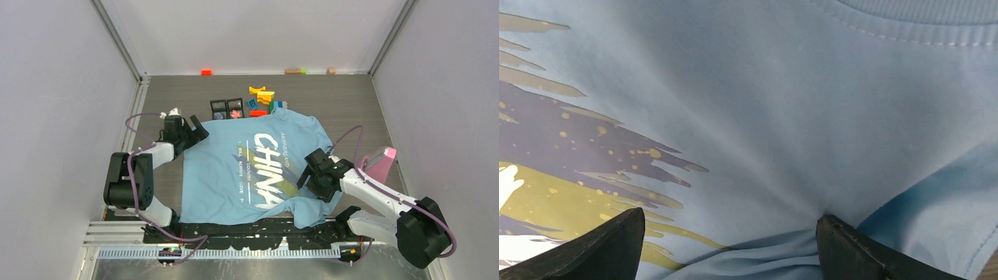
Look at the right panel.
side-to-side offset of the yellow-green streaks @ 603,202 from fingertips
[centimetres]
left: 6.0
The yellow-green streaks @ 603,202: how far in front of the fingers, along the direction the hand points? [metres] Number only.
0.016
